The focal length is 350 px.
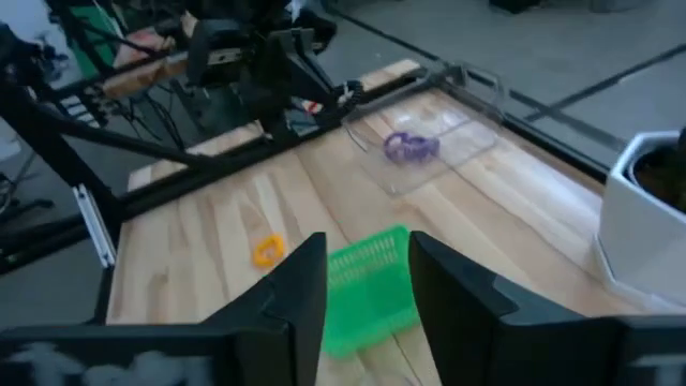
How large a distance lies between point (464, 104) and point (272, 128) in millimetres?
396

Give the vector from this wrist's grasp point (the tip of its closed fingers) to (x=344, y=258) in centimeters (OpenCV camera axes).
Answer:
(-0.7, 6.8, 33.0)

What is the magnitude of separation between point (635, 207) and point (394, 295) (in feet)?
0.850

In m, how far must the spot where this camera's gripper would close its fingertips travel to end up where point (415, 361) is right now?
0.318

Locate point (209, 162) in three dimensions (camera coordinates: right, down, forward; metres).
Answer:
(-0.265, -0.056, 0.701)

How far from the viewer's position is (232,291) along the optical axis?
49.9 cm

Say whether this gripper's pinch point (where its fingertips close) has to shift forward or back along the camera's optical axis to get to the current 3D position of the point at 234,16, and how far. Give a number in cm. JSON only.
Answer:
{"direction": "forward", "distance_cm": 20.5}

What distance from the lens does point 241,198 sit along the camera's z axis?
2.153 ft

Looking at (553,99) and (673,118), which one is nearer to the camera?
(673,118)

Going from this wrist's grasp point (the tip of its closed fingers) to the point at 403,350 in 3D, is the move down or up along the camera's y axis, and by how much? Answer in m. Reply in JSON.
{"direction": "down", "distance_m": 0.158}

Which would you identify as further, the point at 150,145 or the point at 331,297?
the point at 150,145

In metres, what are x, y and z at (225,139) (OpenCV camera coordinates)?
(-0.275, -0.120, 0.828)

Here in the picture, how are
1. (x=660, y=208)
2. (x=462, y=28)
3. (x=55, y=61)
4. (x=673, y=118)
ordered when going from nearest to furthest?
(x=660, y=208)
(x=55, y=61)
(x=673, y=118)
(x=462, y=28)

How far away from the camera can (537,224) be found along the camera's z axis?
0.461 meters

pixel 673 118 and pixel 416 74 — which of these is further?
pixel 673 118

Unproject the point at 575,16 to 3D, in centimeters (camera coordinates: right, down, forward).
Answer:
(196.1, -145.7, 289.1)

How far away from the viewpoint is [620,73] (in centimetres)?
216.2

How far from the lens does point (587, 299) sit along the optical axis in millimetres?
375

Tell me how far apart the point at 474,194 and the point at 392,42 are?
3.230 m

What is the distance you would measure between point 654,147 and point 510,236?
0.178 meters

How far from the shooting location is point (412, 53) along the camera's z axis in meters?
3.114

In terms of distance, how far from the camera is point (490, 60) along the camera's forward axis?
2.695 m

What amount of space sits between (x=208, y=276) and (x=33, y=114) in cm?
37.0

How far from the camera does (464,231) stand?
18.98 inches

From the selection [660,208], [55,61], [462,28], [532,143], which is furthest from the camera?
[462,28]

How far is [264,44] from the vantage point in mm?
302

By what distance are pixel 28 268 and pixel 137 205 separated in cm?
26.1
